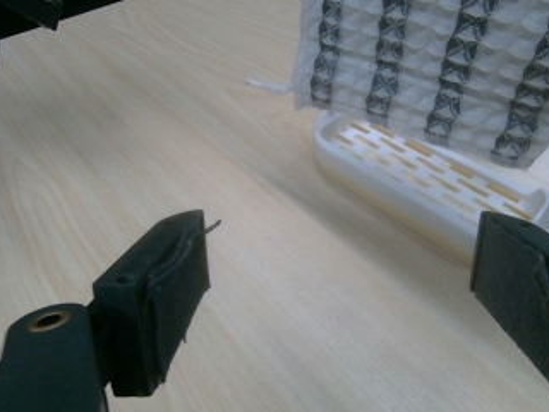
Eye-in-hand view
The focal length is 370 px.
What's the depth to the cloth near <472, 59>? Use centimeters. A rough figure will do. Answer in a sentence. From where the picture was taken, the cloth near <472, 59> is about 15 centimeters away.
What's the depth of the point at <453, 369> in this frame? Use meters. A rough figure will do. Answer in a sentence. From where the picture was taken, the point at <453, 369> is about 0.17 meters away.
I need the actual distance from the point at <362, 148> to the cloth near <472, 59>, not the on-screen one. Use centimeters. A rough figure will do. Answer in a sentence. The distance of the point at <362, 148> from the cloth near <472, 59> is about 12 centimeters.
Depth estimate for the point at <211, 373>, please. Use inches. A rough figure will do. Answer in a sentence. The point at <211, 373> sits 7 inches from the camera.
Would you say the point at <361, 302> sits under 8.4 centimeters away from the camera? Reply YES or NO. NO.
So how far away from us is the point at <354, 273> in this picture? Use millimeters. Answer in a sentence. From the lens, the point at <354, 273> is about 214 millimeters away.
